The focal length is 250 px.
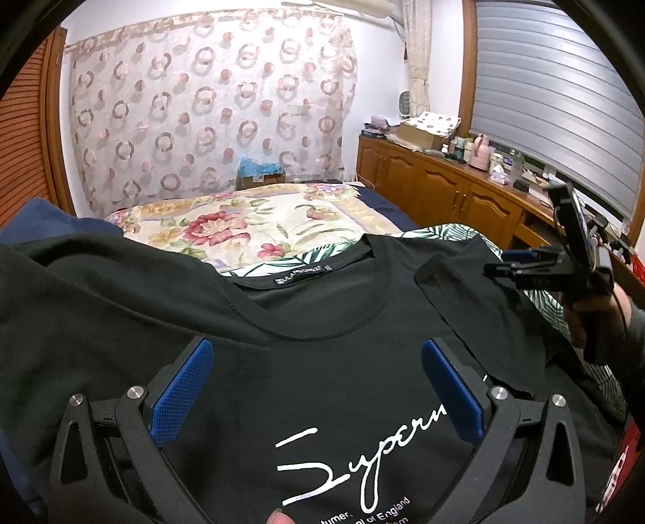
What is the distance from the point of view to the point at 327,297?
0.764 ft

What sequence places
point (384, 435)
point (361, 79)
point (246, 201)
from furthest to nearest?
1. point (361, 79)
2. point (246, 201)
3. point (384, 435)

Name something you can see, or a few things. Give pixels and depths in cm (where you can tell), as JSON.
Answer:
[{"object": "patterned curtain", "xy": [201, 100], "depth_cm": 124.8}, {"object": "dark blue cloth", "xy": [53, 222]}, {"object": "black T-shirt", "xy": [343, 322], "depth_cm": 21.0}]

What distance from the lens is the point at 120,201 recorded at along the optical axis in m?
1.356

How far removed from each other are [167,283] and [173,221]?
0.901 metres

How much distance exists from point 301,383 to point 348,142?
203.8cm

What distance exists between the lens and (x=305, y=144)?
1710 millimetres

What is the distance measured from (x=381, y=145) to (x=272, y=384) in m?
1.887

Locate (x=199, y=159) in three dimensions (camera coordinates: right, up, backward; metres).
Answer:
(-0.826, 0.789, -1.487)

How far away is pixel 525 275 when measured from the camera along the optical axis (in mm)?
204

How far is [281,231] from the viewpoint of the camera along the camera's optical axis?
2.926ft

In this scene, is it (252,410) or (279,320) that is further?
(279,320)

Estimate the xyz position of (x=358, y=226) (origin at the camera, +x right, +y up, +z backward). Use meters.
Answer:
(0.164, 0.178, -0.967)

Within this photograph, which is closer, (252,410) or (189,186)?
(252,410)

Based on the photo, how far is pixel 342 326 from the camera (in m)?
0.206

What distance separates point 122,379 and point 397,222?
1.069 meters

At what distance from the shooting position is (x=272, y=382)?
0.163 meters

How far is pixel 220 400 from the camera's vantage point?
0.479ft
